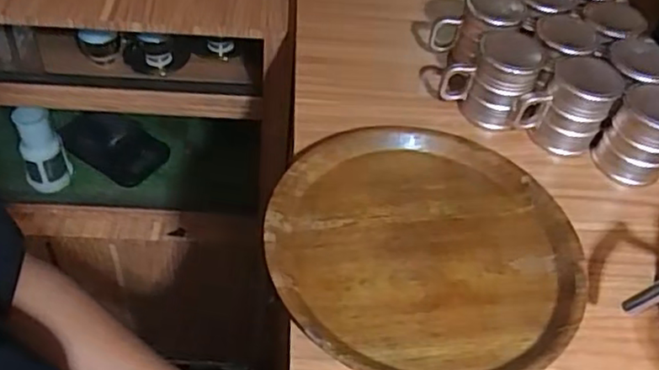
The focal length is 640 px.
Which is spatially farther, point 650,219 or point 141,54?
point 141,54

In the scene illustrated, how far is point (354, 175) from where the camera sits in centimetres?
65.5

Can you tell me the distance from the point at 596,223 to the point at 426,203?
178 millimetres

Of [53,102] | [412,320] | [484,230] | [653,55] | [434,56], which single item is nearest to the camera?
[412,320]

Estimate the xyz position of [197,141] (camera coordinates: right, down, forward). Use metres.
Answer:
(-0.265, -0.087, 1.269)

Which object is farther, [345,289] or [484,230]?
[484,230]

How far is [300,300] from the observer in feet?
1.79

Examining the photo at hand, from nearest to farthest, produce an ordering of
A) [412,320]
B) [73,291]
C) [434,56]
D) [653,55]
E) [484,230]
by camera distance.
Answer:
[73,291], [412,320], [484,230], [653,55], [434,56]

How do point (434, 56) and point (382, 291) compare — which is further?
point (434, 56)

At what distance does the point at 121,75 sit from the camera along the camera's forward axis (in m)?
1.03

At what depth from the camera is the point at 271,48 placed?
89.0cm

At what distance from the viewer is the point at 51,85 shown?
3.167ft

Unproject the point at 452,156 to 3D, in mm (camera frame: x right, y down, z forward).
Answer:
(130, -30, 685)

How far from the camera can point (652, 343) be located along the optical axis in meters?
0.57

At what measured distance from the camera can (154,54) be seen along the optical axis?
1.02 m

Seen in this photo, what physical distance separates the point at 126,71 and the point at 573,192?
0.71 meters

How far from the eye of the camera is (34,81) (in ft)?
3.21

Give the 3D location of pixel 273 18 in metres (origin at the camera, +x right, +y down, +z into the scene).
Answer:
(-0.077, -0.232, 0.881)

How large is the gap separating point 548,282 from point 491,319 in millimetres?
69

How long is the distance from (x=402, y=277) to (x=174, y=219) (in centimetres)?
68.1

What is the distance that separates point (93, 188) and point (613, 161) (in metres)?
0.92

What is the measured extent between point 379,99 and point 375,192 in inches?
5.95

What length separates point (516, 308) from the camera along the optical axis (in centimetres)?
57.5
